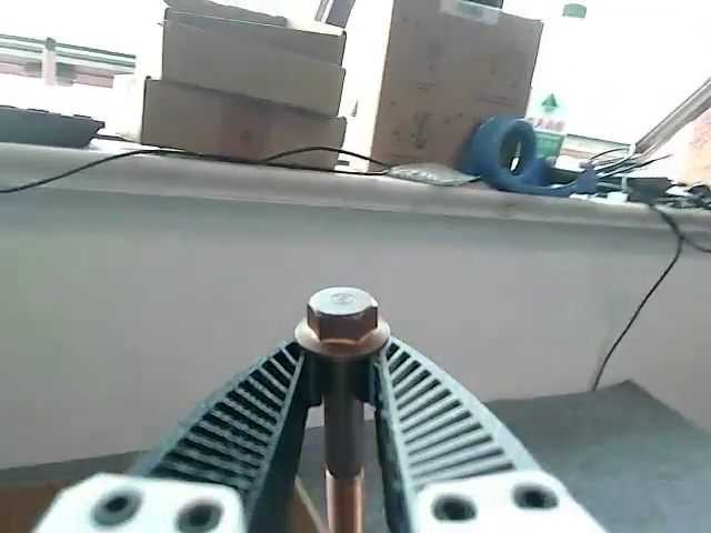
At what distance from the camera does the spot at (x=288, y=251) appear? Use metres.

0.459 metres

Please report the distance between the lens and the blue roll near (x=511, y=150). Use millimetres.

548 millimetres

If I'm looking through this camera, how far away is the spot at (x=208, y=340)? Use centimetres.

45.1 centimetres

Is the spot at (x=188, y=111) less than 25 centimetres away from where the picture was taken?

No

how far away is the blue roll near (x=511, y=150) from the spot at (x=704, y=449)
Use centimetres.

41.3 centimetres

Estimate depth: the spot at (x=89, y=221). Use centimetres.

38.6 centimetres

